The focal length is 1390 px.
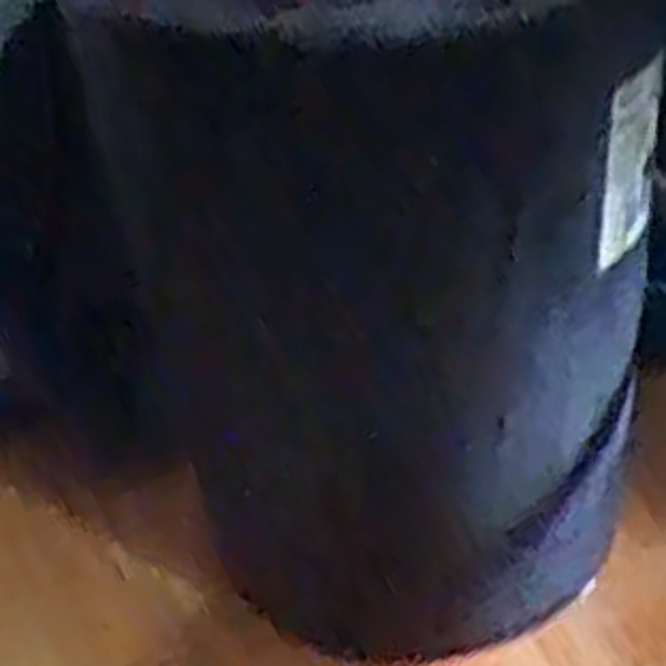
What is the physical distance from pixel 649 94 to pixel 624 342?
174 millimetres

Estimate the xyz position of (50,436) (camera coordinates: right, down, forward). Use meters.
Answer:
(-0.265, 0.098, 1.338)

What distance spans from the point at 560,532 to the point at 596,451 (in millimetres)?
62

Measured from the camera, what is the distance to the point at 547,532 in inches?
35.80

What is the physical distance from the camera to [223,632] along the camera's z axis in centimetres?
99.2

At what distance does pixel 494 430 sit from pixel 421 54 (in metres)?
0.255

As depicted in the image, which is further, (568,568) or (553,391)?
(568,568)

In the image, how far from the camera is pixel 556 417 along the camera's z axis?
32.69 inches

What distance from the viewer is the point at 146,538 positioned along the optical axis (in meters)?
1.087

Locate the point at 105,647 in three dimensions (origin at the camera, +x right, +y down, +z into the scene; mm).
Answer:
(-176, 245, 1100)

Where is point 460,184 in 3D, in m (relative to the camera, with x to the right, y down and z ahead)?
(0.064, -0.074, 0.692)

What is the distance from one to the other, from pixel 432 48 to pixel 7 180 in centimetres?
40.6

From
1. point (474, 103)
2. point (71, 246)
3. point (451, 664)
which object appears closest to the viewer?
point (474, 103)

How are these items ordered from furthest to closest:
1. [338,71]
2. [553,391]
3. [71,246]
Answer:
[71,246] > [553,391] > [338,71]

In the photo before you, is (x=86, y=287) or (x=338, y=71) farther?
(x=86, y=287)

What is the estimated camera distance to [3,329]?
114.3cm

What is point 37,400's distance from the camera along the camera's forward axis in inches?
49.97

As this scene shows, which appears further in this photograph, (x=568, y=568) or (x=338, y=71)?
(x=568, y=568)

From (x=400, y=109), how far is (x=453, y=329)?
156 millimetres

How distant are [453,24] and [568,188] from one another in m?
0.141

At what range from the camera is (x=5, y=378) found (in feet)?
3.973

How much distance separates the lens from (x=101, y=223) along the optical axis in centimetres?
108.8

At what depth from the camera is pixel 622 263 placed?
814mm
